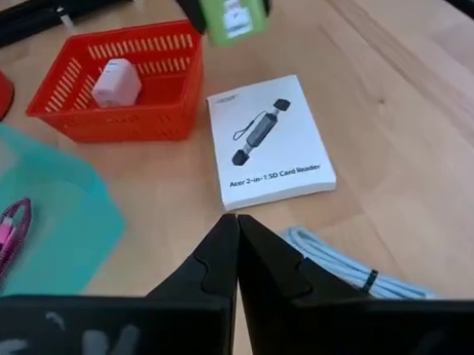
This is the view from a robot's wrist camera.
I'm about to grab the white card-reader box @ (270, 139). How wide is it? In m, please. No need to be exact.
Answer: approximately 0.08 meters
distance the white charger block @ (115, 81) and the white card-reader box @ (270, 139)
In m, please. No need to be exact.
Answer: approximately 0.16 meters
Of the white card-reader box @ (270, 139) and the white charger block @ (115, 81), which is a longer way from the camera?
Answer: the white charger block
